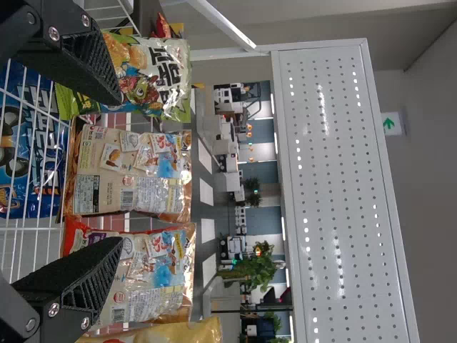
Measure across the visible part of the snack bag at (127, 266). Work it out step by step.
Physical span ≈ 12.5 cm
Edge pixels: (125, 322), (129, 233)
Span in pixels = √((129 − 125)² + (322 − 233)²) = 89 px
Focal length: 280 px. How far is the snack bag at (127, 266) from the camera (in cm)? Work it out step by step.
Distance from the camera = focal length × physical span ÷ span in pixels = 280 × 12.5 ÷ 89 = 39.3 cm
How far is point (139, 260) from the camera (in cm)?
41.7
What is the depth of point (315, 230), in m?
0.485
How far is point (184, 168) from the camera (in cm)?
49.6
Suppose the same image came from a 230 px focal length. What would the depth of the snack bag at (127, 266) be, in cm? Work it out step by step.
Distance from the camera = focal length × physical span ÷ span in pixels = 230 × 12.5 ÷ 89 = 32.3 cm
